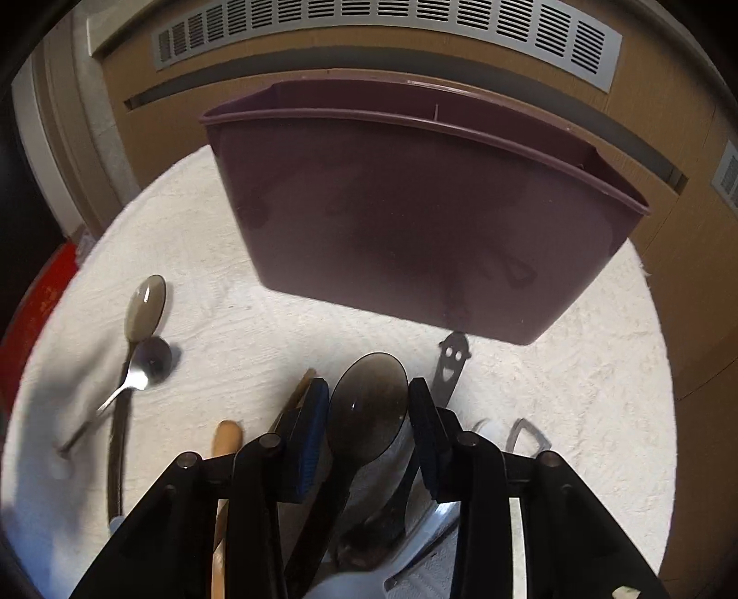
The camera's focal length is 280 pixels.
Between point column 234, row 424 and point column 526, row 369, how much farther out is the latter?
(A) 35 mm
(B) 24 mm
(B) 24 mm
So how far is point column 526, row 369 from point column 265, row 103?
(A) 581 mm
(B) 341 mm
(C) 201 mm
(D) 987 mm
(C) 201 mm
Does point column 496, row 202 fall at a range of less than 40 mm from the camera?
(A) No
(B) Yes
(A) No
